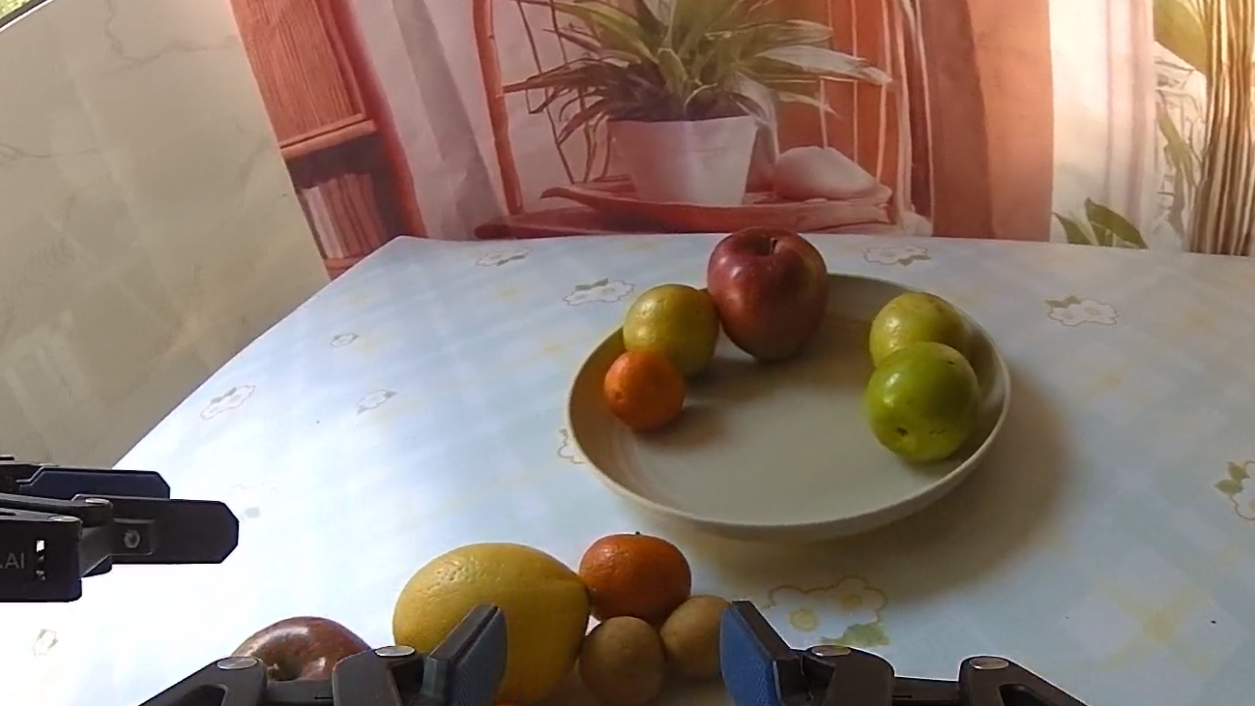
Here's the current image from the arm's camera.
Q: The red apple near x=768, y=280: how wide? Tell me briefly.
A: roughly 2.2 inches
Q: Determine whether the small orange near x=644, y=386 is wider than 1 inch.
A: yep
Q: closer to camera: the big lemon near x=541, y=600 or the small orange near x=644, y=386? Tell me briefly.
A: It's the big lemon.
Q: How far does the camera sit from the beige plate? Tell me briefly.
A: About 11.9 inches from the camera.
